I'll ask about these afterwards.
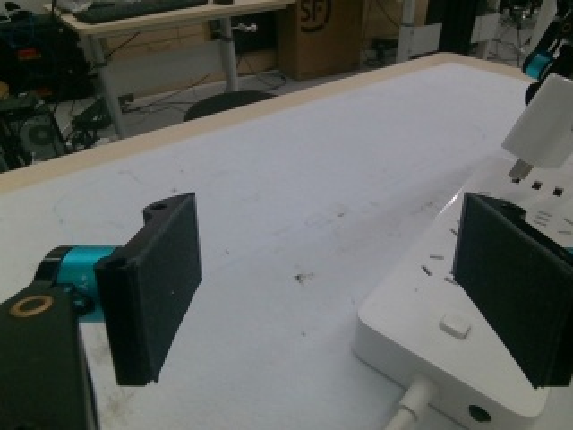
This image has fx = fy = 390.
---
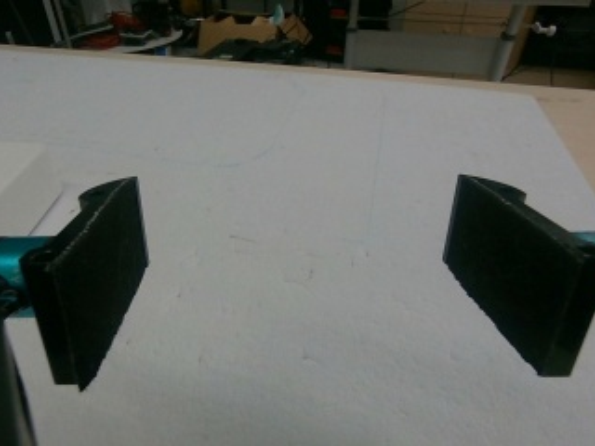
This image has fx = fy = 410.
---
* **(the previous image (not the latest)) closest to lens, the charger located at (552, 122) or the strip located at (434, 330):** The strip.
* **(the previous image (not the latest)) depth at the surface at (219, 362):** 210 mm.
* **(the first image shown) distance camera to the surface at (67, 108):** 2395 mm.
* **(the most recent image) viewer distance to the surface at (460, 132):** 307 mm.
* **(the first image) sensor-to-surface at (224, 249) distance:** 284 mm.
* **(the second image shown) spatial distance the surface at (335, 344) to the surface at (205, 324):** 51 mm.
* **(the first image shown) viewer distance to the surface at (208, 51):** 1865 mm.
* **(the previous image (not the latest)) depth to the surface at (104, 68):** 1604 mm.
